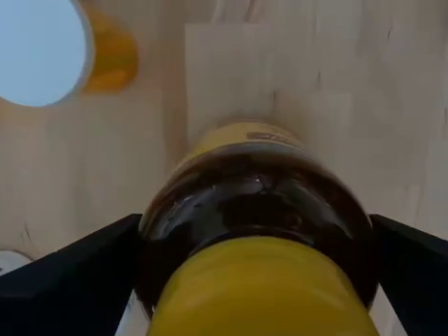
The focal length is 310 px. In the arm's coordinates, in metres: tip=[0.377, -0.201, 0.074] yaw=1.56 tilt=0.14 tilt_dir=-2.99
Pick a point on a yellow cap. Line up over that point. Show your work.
Yellow cap: at (258, 293)
Where the gripper would land: (251, 177)
Error right in the picture ≈ -0.003 m
Error up in the picture ≈ 0.009 m, ignoring height (the point only appears below the landing spot because of the viewpoint)
Picture right, in the arm's axes = (cos(yaw), sin(yaw)) = (cos(1.56), sin(1.56)) = (0.011, 1.000)
Picture up, in the arm's axes = (-sin(yaw), cos(yaw)) = (-1.000, 0.011)
Move = error right × picture right + error up × picture up = -0.003 × (0.011, 1.000) + 0.009 × (-1.000, 0.011) = (-0.009, -0.003) m
Target = tip + move = (0.377, -0.201) + (-0.009, -0.003) = (0.368, -0.204) m
Distance to move = √((-0.009)² + (-0.003)²) = 0.009 m
Already lined up (within 0.02 m)? 0.009 < 0.02, so yes
